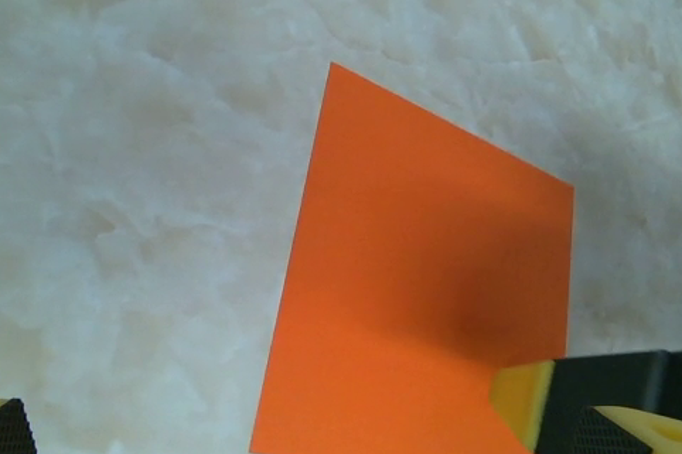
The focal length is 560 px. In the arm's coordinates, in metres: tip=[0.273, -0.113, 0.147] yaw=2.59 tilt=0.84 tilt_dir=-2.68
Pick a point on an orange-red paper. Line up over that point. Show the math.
Orange-red paper: at (430, 259)
Spot straight below the gripper: (118, 389)
Offset right in the image ~ 0.154 m
Offset up in the image ~ 0.063 m
Image right, in the arm's axes = (cos(yaw), sin(yaw)) = (cos(2.59), sin(2.59)) = (-0.852, 0.524)
Image up, in the arm's axes = (-sin(yaw), cos(yaw)) = (-0.524, -0.852)
Move = offset right * image right + offset up * image up = 0.154 * (-0.852, 0.524) + 0.063 * (-0.524, -0.852) = (-0.164, 0.027) m
New position = tip + move = (0.273, -0.113) + (-0.164, 0.027) = (0.109, -0.086) m
Distance to move = sqrt((-0.164)**2 + 0.027**2) = 0.166 m
Lined up before the move (within 0.02 m)? 0.166 >= 0.02, so no
